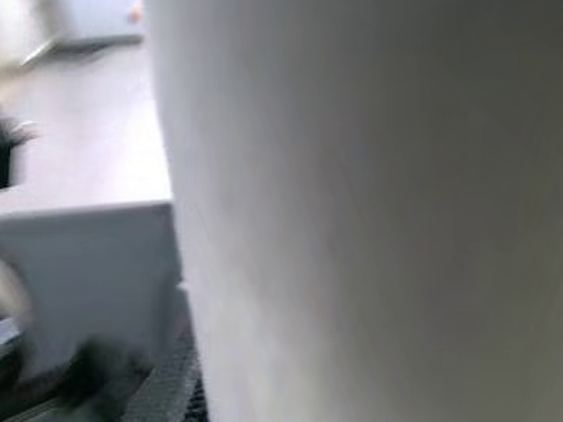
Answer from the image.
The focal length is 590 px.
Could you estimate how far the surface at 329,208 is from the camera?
4.5 cm

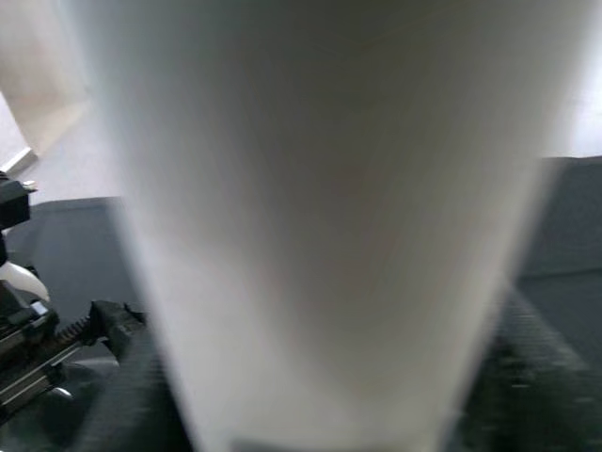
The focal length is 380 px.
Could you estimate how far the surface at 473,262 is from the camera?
5.6 cm

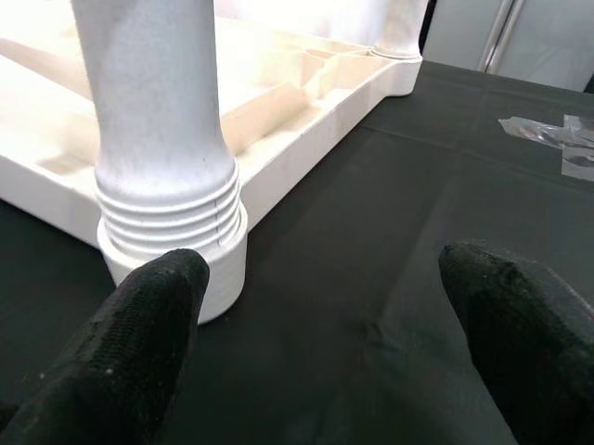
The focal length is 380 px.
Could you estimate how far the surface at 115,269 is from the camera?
13.7 cm

